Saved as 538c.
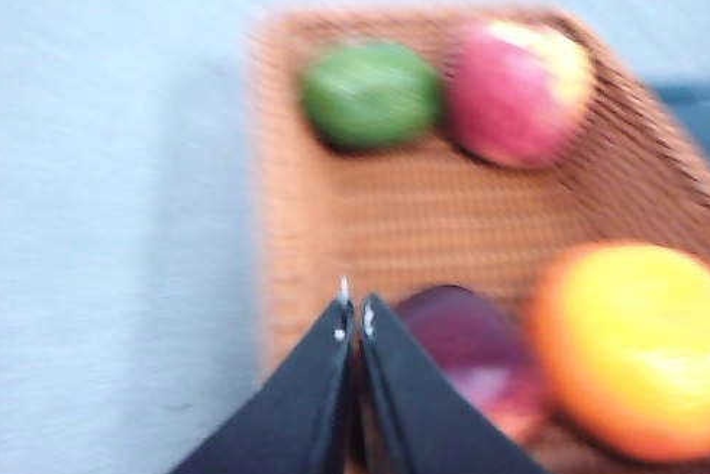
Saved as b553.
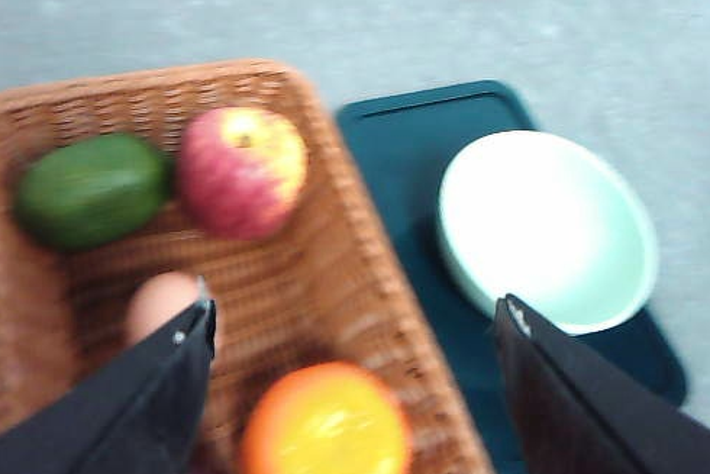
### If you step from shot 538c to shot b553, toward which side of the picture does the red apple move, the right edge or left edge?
left edge

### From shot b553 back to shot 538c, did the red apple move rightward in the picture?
yes

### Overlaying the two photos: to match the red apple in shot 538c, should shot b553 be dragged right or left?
right

